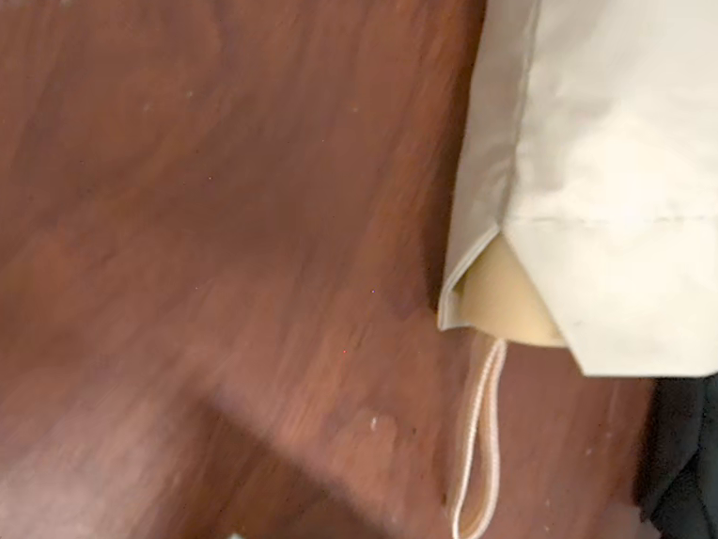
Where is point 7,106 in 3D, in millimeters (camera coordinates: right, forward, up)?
(-66, 115, 29)

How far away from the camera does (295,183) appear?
5.61 inches

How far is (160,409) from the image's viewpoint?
13.7 cm

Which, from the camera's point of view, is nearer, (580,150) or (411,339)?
(580,150)

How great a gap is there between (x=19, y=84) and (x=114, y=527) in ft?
0.293

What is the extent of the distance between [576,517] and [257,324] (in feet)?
0.404

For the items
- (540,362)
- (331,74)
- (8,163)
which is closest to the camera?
(8,163)

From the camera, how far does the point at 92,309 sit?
0.128 m

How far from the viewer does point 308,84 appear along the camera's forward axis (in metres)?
0.140

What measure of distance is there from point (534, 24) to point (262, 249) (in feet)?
0.237

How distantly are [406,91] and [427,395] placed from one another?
0.073m

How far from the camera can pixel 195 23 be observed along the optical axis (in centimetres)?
12.8

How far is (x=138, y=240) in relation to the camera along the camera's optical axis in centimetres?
13.0

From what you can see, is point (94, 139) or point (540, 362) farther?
point (540, 362)

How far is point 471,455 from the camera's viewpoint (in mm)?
173

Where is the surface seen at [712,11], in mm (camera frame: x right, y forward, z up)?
(69, 130, 48)

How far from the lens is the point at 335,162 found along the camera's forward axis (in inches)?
5.75

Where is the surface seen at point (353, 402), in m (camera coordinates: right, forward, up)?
(-0.002, 0.159, -0.031)

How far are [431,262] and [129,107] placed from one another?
8.0 cm

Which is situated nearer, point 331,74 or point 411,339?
point 331,74

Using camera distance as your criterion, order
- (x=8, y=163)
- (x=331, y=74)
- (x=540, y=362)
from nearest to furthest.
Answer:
(x=8, y=163) < (x=331, y=74) < (x=540, y=362)

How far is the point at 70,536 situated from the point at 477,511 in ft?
0.330

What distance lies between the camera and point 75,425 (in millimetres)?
130
